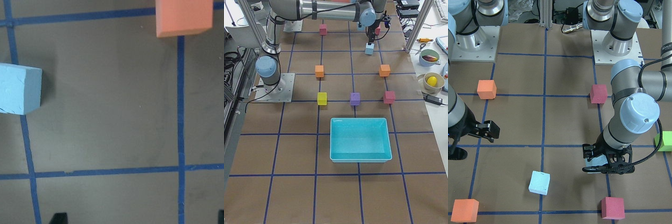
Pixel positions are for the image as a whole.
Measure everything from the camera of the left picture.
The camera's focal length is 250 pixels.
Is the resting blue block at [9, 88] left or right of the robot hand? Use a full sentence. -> Measured against the claw, the resting blue block at [9, 88] lies left.
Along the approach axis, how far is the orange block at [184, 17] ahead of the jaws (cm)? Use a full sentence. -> The orange block at [184, 17] lies ahead of the gripper tips, along the gripper axis, by 14.1 cm.
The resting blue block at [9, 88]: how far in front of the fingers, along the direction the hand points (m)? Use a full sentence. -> Along where the gripper points, the separation between its tips and the resting blue block at [9, 88] is 0.163 m.
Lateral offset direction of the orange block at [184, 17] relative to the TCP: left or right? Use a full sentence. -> Compared with the jaws, the orange block at [184, 17] is off to the right.
